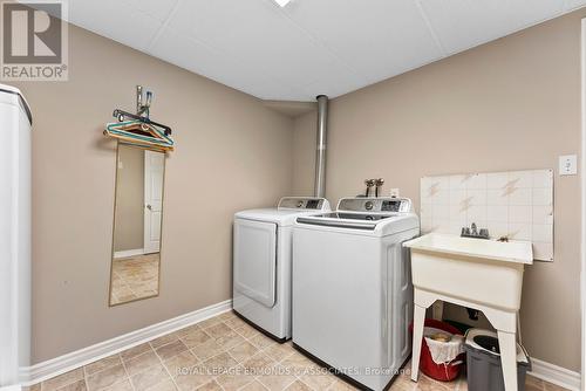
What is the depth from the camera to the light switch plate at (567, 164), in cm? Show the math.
Edge pixels: (568, 154), (568, 175)
Physical span across the view: about 12.9 cm
Span in the image = 175 - 154 = 21 px
Focal length: about 240 px
Depth = focal length * physical span / span in the image = 240 * 12.9 / 21 = 147.4 cm
